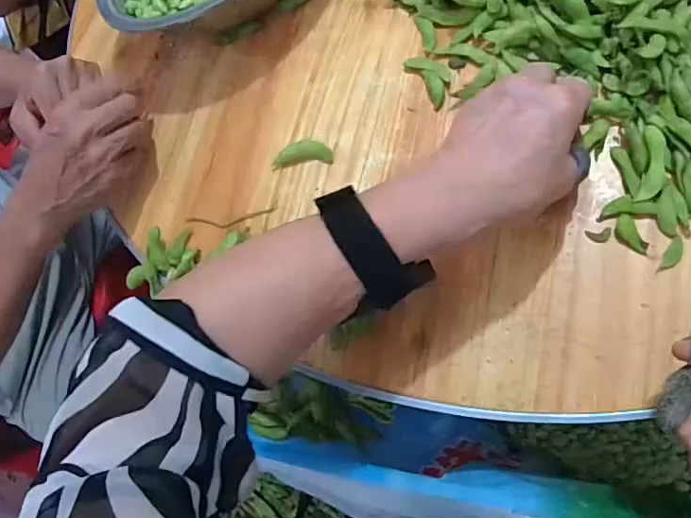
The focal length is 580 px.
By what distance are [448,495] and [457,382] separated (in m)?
0.086

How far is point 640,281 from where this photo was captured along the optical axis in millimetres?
336

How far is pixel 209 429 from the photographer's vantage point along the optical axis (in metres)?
0.263

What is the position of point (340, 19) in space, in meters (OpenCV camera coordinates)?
(-0.014, -0.202, 0.469)

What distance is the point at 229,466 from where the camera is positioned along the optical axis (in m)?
0.278

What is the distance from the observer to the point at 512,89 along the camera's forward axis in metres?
0.311

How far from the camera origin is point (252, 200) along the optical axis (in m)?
0.443

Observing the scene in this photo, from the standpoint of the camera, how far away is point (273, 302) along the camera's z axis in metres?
0.282

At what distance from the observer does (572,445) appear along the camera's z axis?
483 millimetres

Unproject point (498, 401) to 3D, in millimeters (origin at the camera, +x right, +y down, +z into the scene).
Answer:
(94, 90, 346)

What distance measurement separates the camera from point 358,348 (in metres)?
0.388

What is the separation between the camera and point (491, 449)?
1.551 feet

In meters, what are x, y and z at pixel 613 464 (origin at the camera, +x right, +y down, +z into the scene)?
(0.230, 0.186, 0.454)

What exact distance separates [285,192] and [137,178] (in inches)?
5.97

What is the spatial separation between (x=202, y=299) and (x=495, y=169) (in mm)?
164
